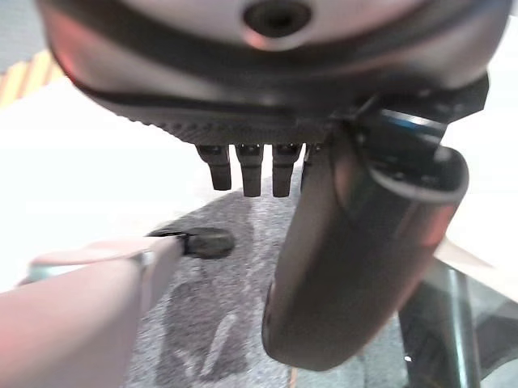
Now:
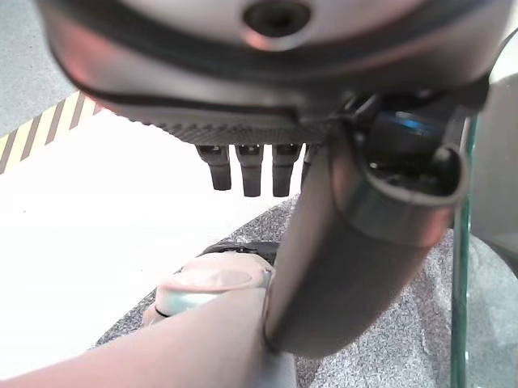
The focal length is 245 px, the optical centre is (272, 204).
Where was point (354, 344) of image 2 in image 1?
hidden
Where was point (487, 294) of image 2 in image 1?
hidden
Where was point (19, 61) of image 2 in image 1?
out of view
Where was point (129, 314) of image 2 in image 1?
hidden
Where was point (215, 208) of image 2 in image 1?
[144, 210]
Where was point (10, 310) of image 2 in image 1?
out of view
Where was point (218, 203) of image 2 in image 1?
[147, 204]
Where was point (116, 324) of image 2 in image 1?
hidden
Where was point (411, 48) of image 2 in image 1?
on the gripper
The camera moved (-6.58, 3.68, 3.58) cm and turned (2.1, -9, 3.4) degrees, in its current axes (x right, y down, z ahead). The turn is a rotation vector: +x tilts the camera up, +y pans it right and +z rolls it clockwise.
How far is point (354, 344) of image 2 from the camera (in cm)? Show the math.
Match in image 1: hidden, so can't triangulate
Depth by eye ≈ 48.4 cm
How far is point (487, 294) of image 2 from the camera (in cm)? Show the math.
Match in image 1: hidden, so can't triangulate
Depth by eye ≈ 53.0 cm
